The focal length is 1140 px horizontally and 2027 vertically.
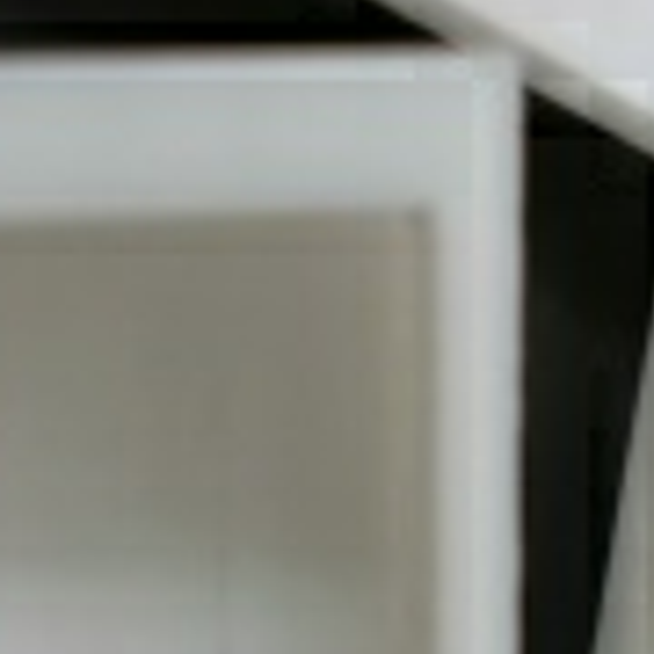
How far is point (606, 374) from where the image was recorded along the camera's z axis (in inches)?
7.79

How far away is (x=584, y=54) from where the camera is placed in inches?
6.57

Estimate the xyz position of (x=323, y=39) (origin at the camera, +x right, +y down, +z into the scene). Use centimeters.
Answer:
(-0.1, -2.6, 18.7)

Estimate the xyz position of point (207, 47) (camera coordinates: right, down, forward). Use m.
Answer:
(-0.019, -0.025, 0.185)

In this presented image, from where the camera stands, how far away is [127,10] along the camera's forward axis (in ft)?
0.602

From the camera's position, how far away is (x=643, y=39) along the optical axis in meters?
0.168

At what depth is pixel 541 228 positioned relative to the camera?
194mm

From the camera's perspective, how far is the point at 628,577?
7.67 inches

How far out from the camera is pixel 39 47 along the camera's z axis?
7.17 inches

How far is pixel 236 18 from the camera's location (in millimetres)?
186

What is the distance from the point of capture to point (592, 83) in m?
0.168
